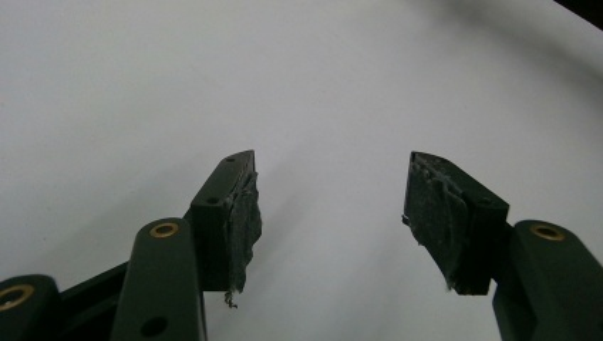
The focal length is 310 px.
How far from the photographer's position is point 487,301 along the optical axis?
15.7 cm

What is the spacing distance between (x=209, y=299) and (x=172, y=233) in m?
0.070

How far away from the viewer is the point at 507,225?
2.88 inches

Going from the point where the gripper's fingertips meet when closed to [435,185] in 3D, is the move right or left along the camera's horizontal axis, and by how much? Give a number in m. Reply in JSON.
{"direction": "right", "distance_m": 0.029}

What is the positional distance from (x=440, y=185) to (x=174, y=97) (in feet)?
0.464

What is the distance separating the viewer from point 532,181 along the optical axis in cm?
21.1

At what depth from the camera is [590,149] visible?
0.813 feet

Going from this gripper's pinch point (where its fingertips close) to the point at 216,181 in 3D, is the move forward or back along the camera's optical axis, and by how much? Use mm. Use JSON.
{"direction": "back", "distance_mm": 30}

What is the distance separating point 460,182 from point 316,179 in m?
0.090

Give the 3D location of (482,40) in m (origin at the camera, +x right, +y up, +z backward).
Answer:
(0.169, 0.122, -0.286)

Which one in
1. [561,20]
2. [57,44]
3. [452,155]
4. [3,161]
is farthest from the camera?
[561,20]

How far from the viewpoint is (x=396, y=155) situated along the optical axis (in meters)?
0.189

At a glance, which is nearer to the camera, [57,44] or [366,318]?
[366,318]

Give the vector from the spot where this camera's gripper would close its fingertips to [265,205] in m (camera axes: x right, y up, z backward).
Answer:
(-0.028, -0.015, -0.039)

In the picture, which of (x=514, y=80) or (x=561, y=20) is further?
(x=561, y=20)

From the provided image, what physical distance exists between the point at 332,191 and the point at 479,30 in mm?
249

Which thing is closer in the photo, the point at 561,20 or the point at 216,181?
the point at 216,181

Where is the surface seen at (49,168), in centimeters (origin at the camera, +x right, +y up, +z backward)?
(-10.9, 0.1, -13.3)

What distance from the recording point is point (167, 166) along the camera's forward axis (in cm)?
14.7

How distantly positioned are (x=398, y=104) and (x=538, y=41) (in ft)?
0.731

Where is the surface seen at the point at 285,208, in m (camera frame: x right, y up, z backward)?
(-0.008, -0.018, -0.153)

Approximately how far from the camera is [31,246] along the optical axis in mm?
117

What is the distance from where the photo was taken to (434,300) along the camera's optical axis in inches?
5.90

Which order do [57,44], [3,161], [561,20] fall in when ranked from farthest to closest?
[561,20] > [57,44] > [3,161]

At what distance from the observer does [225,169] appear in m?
0.088

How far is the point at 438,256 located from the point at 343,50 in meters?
0.178

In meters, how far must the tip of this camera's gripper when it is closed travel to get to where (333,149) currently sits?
0.069
